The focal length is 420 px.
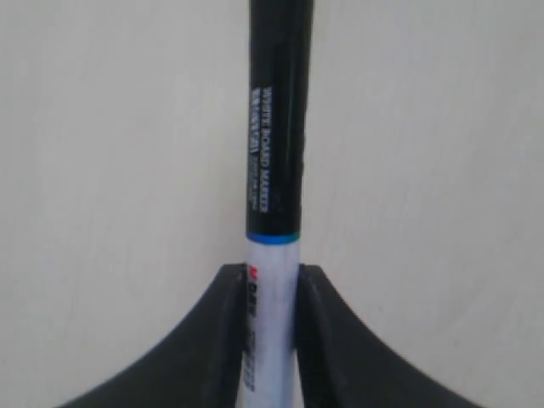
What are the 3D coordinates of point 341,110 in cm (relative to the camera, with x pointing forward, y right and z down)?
(14.5, 2.4, -2.6)

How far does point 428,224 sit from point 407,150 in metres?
0.028

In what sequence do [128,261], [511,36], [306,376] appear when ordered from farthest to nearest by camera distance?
[128,261] → [511,36] → [306,376]

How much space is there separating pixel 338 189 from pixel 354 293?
0.132ft

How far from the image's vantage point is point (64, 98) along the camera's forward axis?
16.0cm

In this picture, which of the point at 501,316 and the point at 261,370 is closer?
the point at 261,370

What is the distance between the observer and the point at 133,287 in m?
0.172

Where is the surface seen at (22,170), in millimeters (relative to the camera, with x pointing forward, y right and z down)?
(168, -99, -6)

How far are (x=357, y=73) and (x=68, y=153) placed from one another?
113 mm

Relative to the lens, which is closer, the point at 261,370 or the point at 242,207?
the point at 261,370

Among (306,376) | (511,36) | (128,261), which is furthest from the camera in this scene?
(128,261)

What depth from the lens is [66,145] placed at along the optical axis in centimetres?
16.3

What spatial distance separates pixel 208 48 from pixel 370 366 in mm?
117

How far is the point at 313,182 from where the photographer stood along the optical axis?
0.151 meters

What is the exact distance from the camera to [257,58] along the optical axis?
8.9 cm

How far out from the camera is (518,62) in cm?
13.3

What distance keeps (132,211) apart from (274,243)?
3.45 inches

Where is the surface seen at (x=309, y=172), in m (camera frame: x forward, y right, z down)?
(0.151, 0.014, -0.005)

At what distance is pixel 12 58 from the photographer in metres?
0.160

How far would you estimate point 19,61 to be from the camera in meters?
0.160

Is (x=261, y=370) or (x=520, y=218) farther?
(x=520, y=218)

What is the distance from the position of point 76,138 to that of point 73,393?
0.372ft

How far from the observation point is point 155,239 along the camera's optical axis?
0.166m
